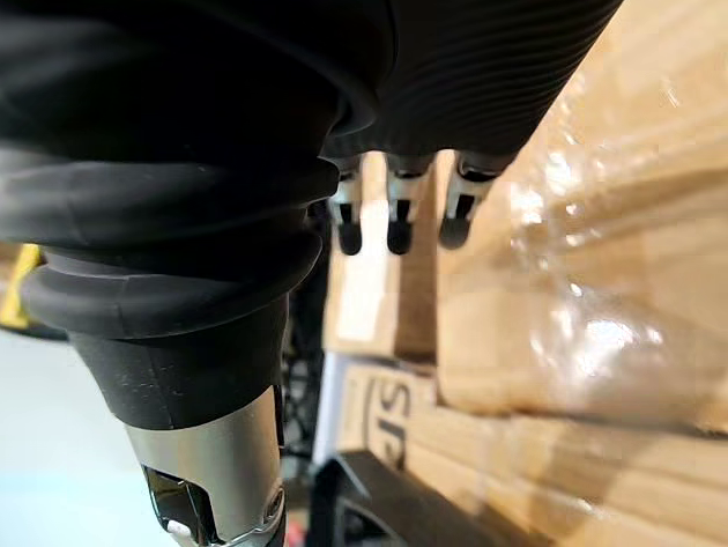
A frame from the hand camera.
camera range to point <342, 127>: 67 mm
distance between point <487, 103> and point <342, 127>: 29 mm
point <170, 238> depth value: 46 mm
deeper of point <64, 130> and point <194, 437>: point <194, 437>
